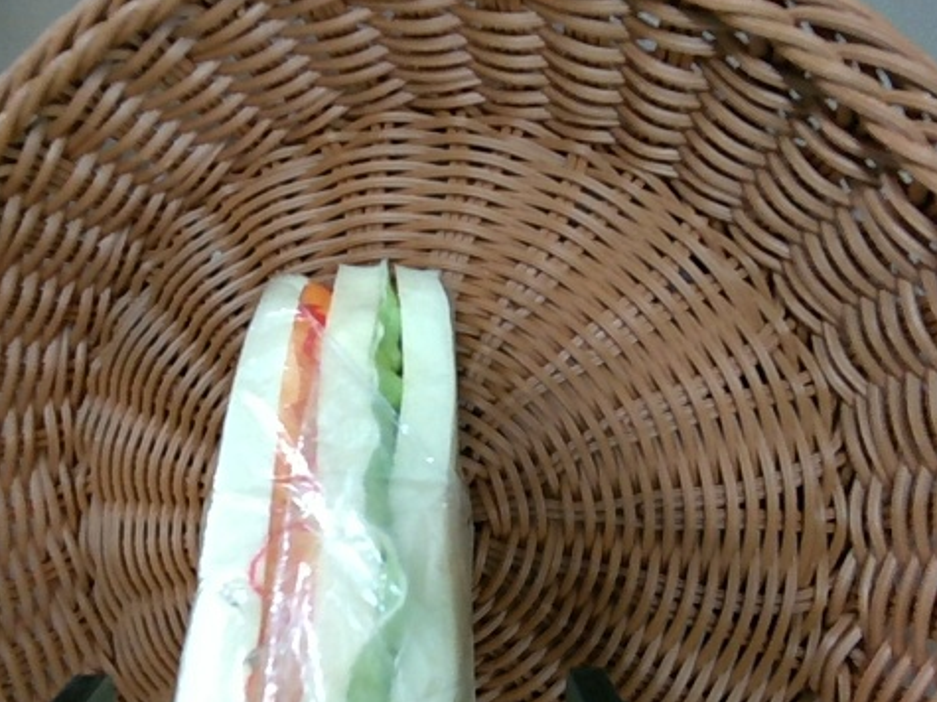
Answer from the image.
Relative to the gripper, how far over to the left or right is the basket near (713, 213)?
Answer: Right: 9.1 centimetres
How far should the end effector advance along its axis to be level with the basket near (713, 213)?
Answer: 4.0 centimetres
